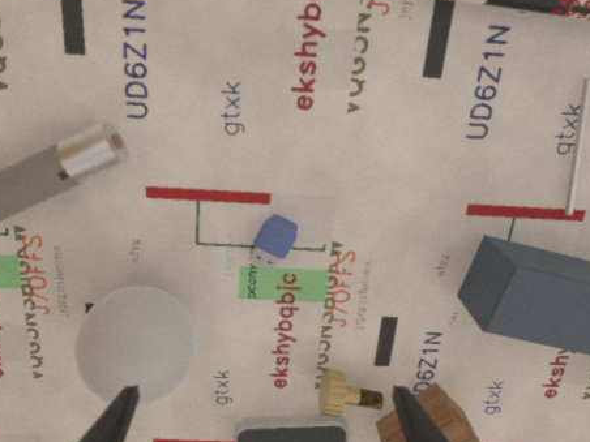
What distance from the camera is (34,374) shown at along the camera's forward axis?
0.27 metres

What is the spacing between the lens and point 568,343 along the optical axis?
0.24 meters

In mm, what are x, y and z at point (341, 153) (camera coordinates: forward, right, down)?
(237, 22, -33)

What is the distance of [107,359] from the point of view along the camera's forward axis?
0.687ft

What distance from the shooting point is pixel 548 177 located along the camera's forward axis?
249mm

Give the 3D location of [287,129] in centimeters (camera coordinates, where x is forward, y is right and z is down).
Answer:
(23.1, -0.4, -4.3)

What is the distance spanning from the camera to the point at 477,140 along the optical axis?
240 mm

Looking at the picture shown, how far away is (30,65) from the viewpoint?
0.21m

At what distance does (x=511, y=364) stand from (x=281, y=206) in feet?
0.54

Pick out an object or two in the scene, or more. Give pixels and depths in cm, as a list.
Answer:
- battery (48, 172): 21.0 cm
- block (544, 297): 23.4 cm
- bolt (342, 394): 26.6 cm
- ball (136, 344): 21.1 cm
- plug (273, 241): 24.5 cm

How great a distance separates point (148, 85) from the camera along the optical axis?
21.9cm

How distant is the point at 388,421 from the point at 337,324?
2.82 inches

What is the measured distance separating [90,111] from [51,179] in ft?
0.12

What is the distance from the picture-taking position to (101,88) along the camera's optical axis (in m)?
0.22

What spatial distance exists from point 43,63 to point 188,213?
0.09 m
